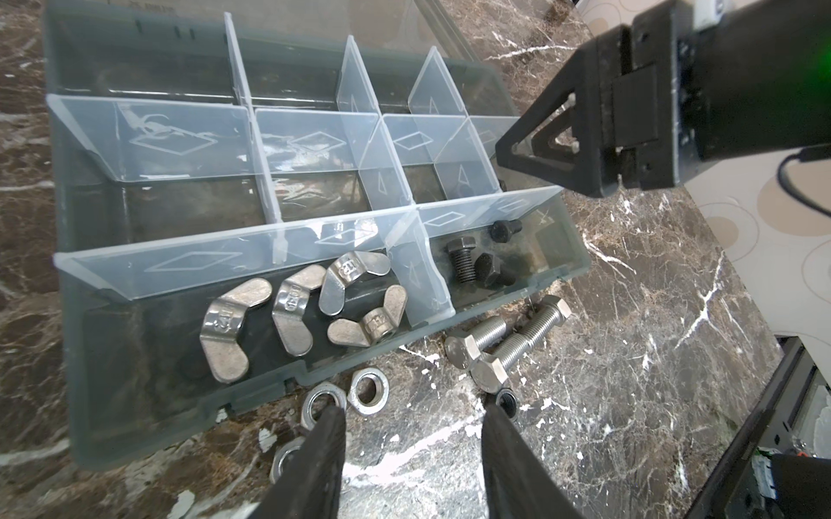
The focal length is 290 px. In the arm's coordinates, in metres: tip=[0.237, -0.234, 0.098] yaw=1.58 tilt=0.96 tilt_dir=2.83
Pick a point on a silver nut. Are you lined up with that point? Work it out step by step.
Silver nut: at (373, 373)
Spot straight below the gripper: (345, 417)
Error right in the picture ≈ 0.012 m
Error up in the picture ≈ 0.022 m
Picture right, in the arm's axes = (cos(yaw), sin(yaw)) = (cos(1.58), sin(1.58)) = (-0.009, 1.000)
Picture up, in the arm's axes = (-sin(yaw), cos(yaw)) = (-1.000, -0.009)
Move = error right × picture right + error up × picture up = 0.012 × (-0.009, 1.000) + 0.022 × (-1.000, -0.009) = (-0.022, 0.012) m
Goal = tip + move = (0.237, -0.234) + (-0.022, 0.012) = (0.215, -0.222) m
Distance to move = √((-0.022)² + 0.012²) = 0.025 m
Lined up (within 0.02 m)? 0.025 ≥ 0.02, so no
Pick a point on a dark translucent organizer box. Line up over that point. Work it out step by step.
Dark translucent organizer box: at (238, 164)
Spot straight below the gripper: (345, 417)
Error right in the picture ≈ -0.083 m
Error up in the picture ≈ 0.135 m
Picture right, in the arm's axes = (cos(yaw), sin(yaw)) = (cos(1.58), sin(1.58)) = (-0.009, 1.000)
Picture up, in the arm's axes = (-sin(yaw), cos(yaw)) = (-1.000, -0.009)
Move = error right × picture right + error up × picture up = -0.083 × (-0.009, 1.000) + 0.135 × (-1.000, -0.009) = (-0.134, -0.084) m
Goal = tip + move = (0.237, -0.234) + (-0.134, -0.084) = (0.103, -0.318) m
Distance to move = √((-0.134)² + (-0.084)²) = 0.158 m
Lined up before the move (within 0.02 m)? 0.158 ≥ 0.02, so no
